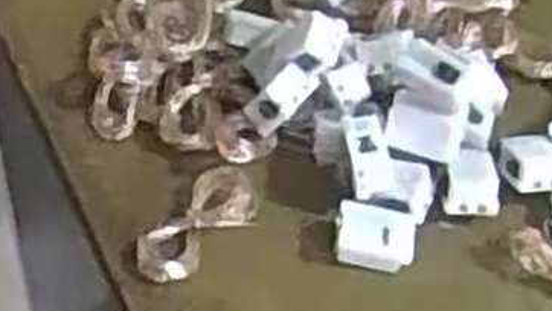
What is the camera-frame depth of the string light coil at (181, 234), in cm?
40.3
